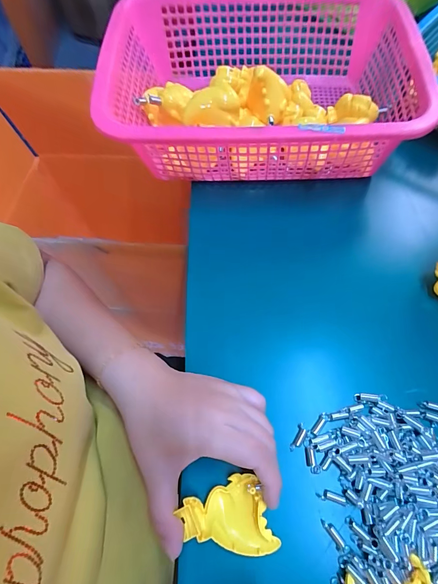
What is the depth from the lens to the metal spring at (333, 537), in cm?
25.0
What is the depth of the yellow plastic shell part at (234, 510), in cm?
23.7
